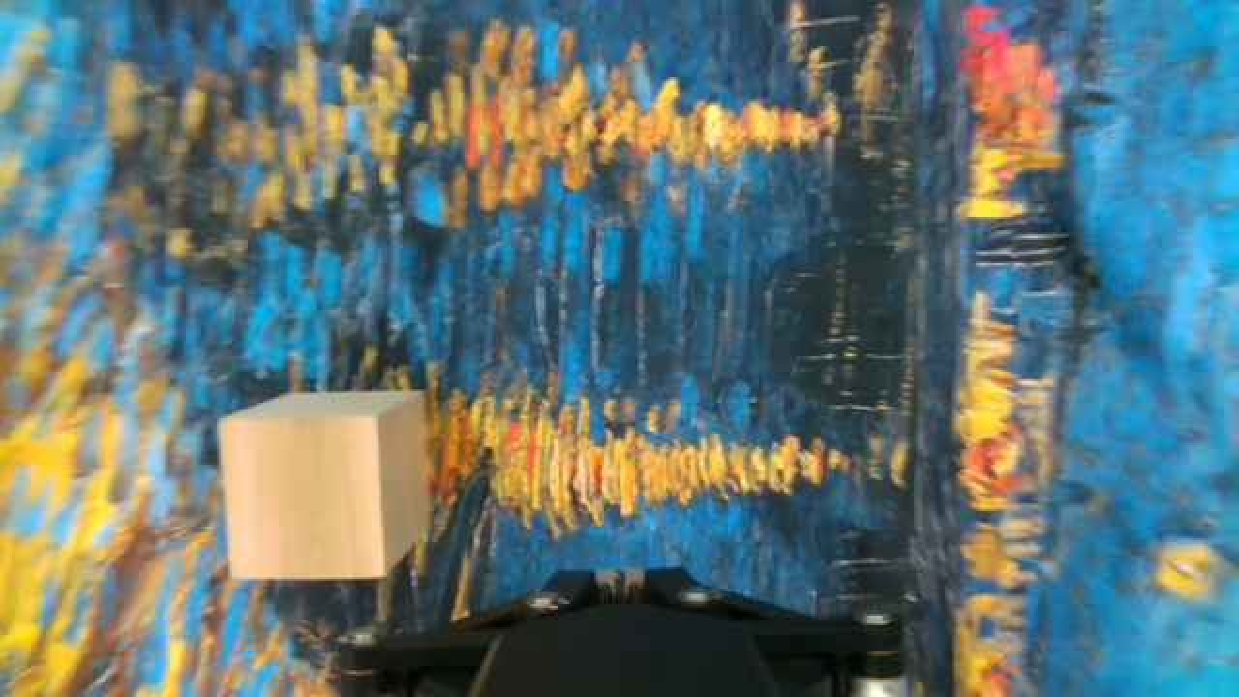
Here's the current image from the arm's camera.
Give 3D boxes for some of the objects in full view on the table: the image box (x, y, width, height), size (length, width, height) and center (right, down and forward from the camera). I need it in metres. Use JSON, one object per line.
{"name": "wooden cube", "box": [219, 391, 211, 190], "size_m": [0.064, 0.062, 0.061], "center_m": [-0.112, 0.050, 0.351]}

